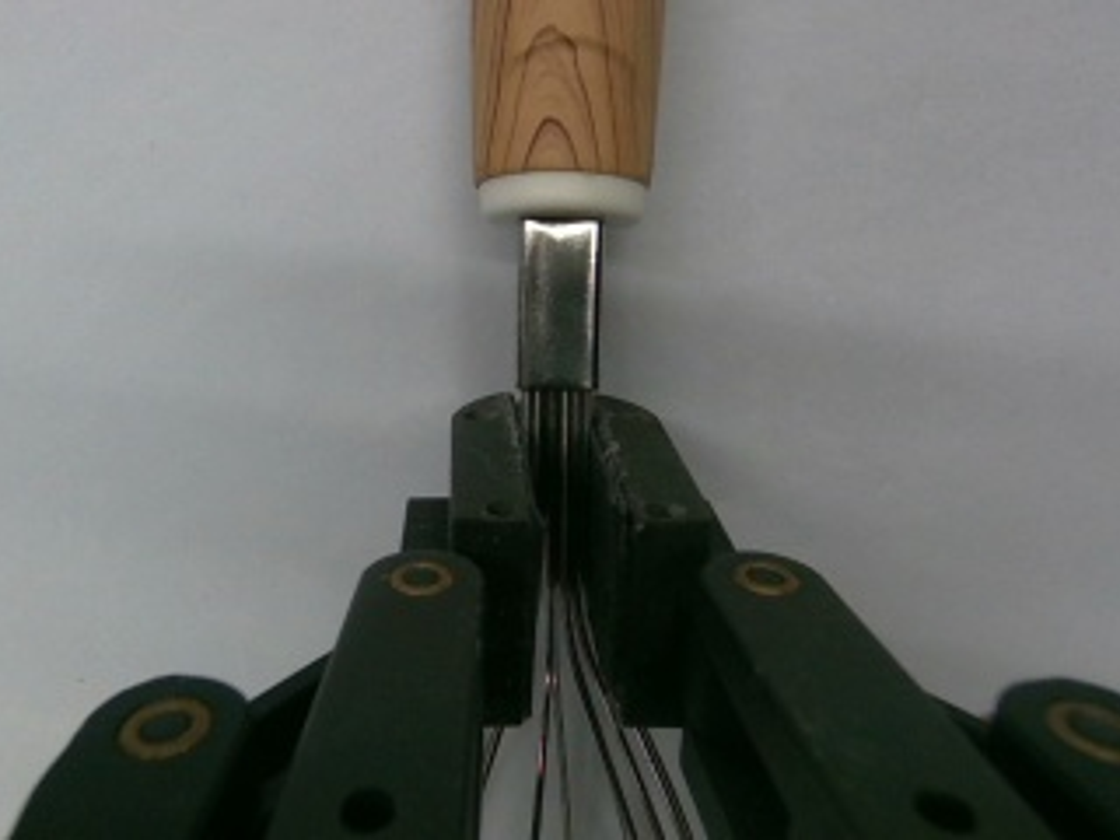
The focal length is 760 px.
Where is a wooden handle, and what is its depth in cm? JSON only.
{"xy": [572, 92], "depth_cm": 7.8}
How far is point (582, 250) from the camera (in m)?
0.082
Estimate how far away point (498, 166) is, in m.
0.081
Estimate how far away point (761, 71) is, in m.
0.099
